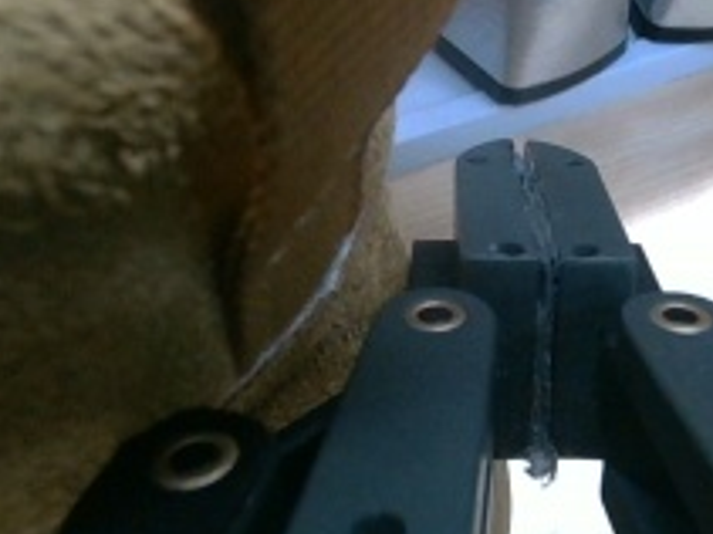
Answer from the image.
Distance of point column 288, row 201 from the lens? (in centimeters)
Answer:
6.7cm
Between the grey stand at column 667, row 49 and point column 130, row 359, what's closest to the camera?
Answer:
Point column 130, row 359
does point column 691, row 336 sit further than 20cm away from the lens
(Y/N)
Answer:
N
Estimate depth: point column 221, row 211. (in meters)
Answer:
0.063m
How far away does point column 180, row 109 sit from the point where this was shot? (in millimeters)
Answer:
54mm
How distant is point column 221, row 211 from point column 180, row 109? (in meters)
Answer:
0.011m
